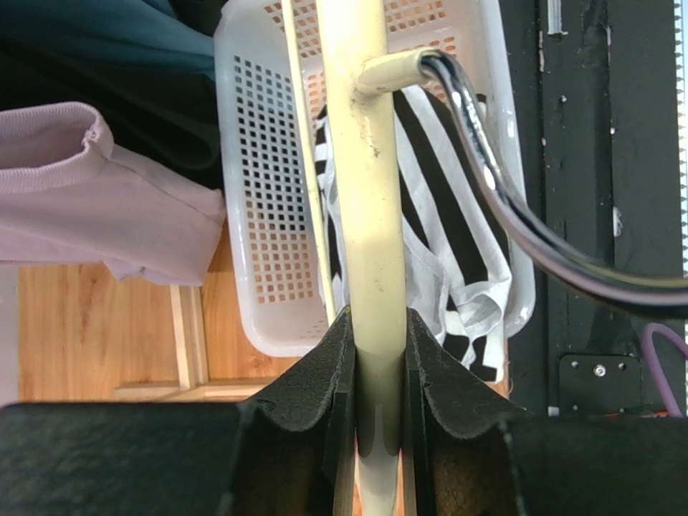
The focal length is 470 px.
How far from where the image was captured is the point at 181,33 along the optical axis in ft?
1.347

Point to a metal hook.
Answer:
(502, 204)

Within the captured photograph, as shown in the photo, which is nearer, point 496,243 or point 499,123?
point 496,243

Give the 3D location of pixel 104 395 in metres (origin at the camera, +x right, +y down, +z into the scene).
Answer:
(-0.326, 0.189, 0.662)

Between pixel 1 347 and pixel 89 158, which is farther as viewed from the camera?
pixel 1 347

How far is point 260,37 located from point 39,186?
0.293 m

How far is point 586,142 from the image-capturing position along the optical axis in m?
0.422

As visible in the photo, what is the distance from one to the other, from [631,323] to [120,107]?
454 millimetres

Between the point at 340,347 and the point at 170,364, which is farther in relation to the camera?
the point at 170,364

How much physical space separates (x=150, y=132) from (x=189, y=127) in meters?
0.028

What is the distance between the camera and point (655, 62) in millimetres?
397

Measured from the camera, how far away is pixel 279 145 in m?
0.508

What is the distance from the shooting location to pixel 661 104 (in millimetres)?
394

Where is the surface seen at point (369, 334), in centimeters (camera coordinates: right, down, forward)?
(0.6, 1.7, 10.3)

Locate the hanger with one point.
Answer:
(372, 215)

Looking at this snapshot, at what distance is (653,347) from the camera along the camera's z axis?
1.286 ft

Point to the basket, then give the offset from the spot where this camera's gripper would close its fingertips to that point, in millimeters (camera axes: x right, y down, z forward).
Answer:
[264, 215], offset (-91, -63, 331)

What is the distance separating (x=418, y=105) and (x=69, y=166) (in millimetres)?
285

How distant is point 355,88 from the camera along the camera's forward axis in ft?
0.257

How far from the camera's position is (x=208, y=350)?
1.952 ft
